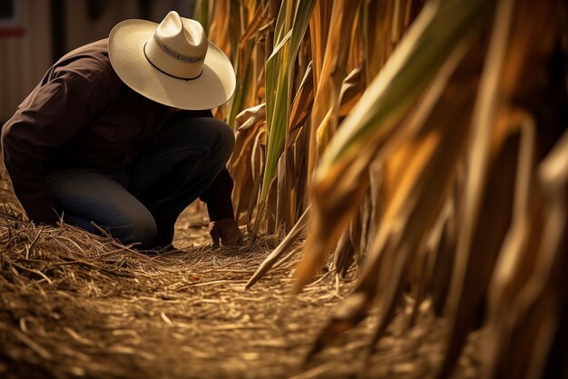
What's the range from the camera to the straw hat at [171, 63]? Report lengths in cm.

318.4 centimetres

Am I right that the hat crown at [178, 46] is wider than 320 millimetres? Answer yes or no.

no

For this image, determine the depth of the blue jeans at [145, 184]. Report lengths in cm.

342.0 centimetres

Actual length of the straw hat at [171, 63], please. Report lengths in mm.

379 millimetres

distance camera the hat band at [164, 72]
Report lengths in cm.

319.5 centimetres

